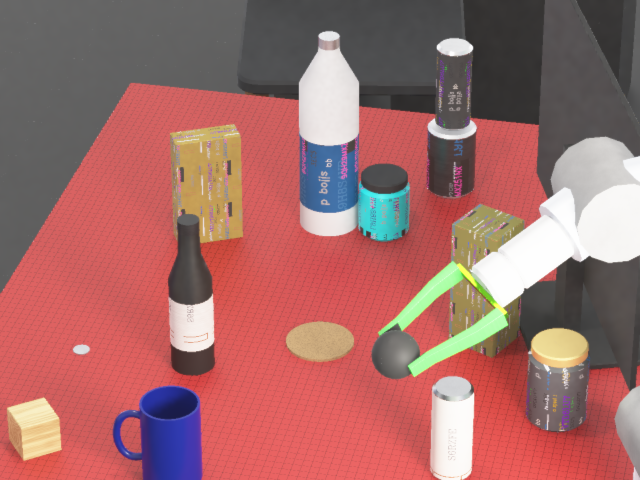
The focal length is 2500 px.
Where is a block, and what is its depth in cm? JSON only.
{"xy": [34, 429], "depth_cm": 323.2}
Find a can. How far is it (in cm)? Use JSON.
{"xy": [451, 161], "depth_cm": 378.3}
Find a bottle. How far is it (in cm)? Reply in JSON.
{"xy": [191, 303], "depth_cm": 335.4}
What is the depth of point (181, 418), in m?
3.13
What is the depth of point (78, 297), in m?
3.58
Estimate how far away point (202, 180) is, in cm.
365.6
